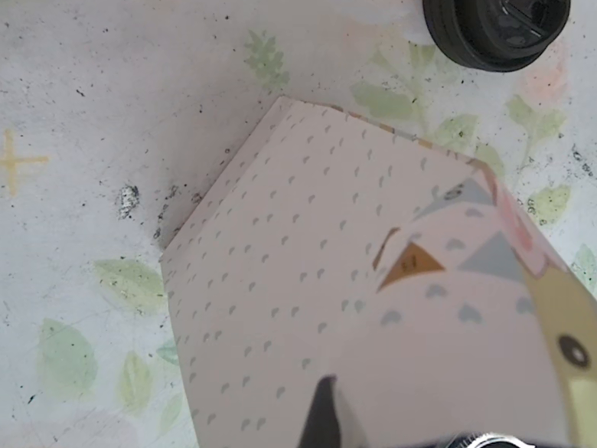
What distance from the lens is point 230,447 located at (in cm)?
17.3

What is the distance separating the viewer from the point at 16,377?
31.6 cm

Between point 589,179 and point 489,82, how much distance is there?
4.81 inches

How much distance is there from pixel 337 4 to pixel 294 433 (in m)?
0.224

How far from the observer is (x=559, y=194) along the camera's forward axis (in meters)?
0.377

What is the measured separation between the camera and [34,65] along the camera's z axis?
0.868 feet

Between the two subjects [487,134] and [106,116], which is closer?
[106,116]

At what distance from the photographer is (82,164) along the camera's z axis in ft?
0.939

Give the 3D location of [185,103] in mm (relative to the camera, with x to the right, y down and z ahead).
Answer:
(-62, -64, 288)

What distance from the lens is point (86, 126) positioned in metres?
0.280

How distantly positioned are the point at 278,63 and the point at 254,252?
119 millimetres

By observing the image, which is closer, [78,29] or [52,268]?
[78,29]

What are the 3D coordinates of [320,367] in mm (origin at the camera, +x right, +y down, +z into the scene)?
(7, 35, 151)

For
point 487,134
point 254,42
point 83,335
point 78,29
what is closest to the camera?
point 78,29

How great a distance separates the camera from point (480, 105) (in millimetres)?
336

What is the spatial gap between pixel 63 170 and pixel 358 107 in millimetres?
168

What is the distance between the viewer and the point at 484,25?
27.7cm

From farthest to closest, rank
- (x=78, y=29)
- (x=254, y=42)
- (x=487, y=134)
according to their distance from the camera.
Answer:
1. (x=487, y=134)
2. (x=254, y=42)
3. (x=78, y=29)

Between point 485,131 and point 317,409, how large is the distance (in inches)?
11.67

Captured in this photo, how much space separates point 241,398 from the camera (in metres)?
0.180

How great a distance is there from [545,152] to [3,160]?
342 millimetres

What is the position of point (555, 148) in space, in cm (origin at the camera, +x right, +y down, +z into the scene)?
(19.1, -5.2, 36.4)

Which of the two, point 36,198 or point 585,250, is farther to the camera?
point 585,250
